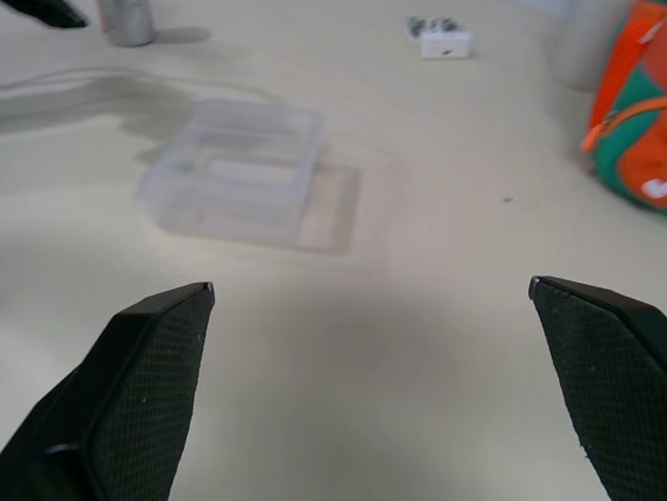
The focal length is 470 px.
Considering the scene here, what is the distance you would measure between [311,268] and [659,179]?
253mm

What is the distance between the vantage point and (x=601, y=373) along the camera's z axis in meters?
0.076

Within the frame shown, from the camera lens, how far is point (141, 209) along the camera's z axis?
0.997 ft

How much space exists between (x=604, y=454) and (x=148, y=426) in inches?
2.80

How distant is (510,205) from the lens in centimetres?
32.7

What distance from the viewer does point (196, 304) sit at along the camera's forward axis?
91 mm

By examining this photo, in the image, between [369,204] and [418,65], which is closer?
[369,204]

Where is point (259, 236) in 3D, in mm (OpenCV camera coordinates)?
(-46, -9, 291)

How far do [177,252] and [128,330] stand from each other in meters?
0.217

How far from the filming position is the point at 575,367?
8.4 cm

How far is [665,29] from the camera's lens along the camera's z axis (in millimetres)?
308

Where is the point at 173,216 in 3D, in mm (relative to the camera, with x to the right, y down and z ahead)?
(-101, -22, 298)

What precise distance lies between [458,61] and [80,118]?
1.304 ft

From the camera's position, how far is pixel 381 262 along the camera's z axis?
0.925ft

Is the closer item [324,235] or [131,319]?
[131,319]

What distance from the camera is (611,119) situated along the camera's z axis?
0.345 meters

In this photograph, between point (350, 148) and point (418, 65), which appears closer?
point (350, 148)

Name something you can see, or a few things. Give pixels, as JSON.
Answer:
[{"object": "table", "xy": [440, 361]}]
